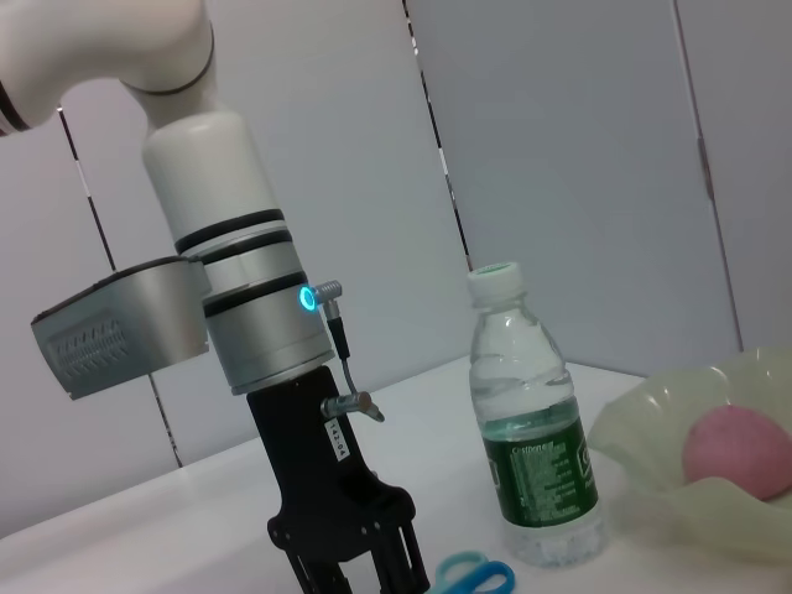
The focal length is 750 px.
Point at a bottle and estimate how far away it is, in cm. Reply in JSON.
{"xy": [521, 383], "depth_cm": 42.2}
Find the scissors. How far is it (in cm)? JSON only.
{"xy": [483, 568], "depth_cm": 45.5}
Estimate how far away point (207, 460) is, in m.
0.814
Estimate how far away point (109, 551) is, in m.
0.640
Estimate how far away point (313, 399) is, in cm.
36.3
